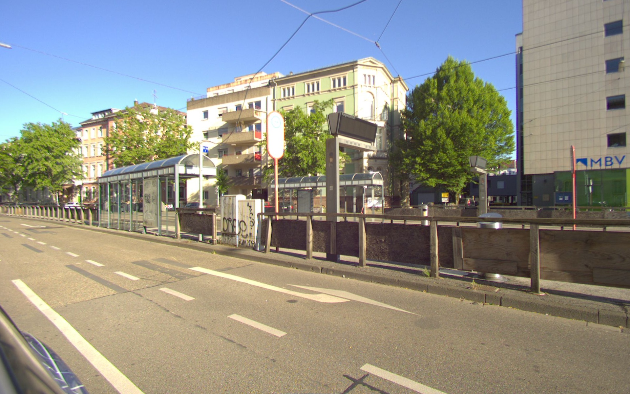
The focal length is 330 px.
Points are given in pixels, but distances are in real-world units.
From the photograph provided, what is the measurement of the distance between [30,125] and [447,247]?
67.5 m

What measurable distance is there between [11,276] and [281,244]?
18.2 ft

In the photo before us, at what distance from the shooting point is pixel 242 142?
41614mm

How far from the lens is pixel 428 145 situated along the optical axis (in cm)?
2882

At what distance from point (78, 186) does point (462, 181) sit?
65.1 metres

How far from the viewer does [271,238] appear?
8.31 metres

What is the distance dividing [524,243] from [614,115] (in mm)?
35296

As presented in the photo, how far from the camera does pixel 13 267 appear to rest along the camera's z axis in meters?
7.58

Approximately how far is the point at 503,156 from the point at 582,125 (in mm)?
7423

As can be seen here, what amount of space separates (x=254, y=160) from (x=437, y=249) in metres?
36.5

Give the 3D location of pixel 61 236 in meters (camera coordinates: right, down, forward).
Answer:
(-10.87, 1.73, 14.30)

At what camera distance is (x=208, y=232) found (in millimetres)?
10081

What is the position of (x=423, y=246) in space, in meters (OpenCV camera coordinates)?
(1.97, 0.85, 5.70)

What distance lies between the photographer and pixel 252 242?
8.72 metres

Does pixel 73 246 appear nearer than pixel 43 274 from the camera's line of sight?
No

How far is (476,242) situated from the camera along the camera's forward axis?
5.13m

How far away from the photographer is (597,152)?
30.0 meters

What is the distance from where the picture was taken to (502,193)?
64.0m

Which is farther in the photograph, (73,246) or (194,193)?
(194,193)

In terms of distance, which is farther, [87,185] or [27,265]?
[87,185]

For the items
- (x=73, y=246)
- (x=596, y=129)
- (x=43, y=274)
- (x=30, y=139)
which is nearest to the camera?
(x=43, y=274)

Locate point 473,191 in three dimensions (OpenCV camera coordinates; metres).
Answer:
(33.74, -0.93, 67.51)

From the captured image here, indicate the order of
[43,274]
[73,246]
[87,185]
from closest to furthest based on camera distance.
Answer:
[43,274] < [73,246] < [87,185]
